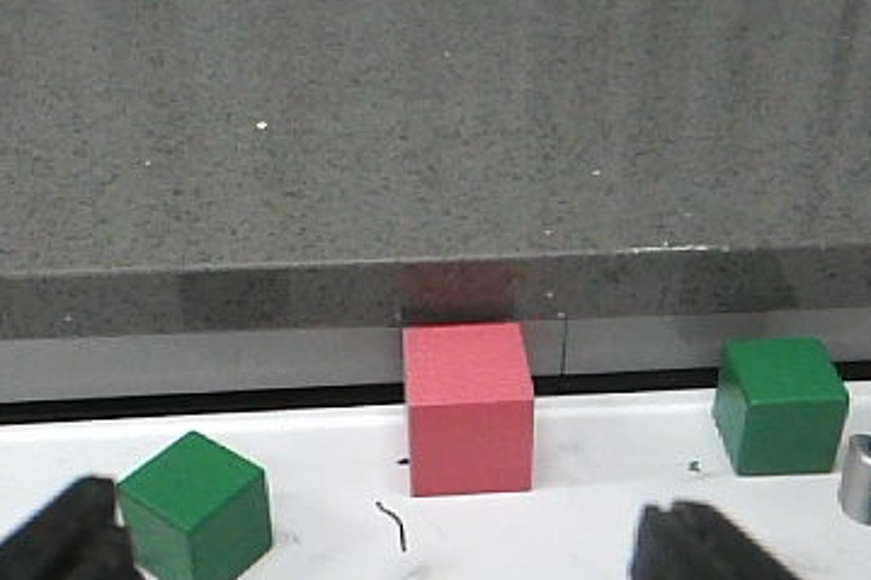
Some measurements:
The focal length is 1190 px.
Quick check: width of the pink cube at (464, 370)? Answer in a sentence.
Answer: I'd say 57 mm.
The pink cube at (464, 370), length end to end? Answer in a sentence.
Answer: I make the pink cube at (464, 370) about 80 mm.
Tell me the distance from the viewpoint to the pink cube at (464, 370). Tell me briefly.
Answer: Looks like 566 mm.
